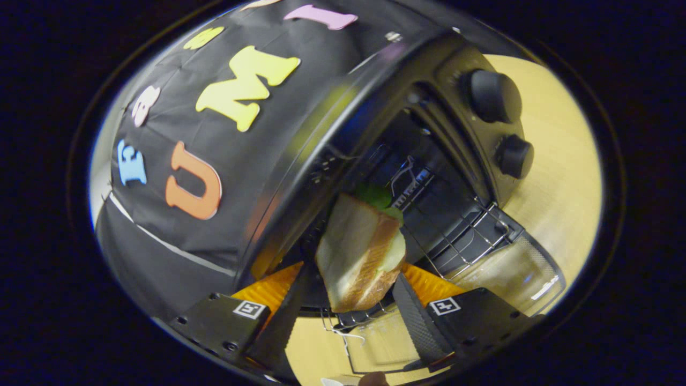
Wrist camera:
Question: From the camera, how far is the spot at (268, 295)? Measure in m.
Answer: 0.079 m.

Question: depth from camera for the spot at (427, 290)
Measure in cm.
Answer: Close to 8.2 cm.

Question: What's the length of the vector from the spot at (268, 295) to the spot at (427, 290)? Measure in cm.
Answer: approx 9.8 cm

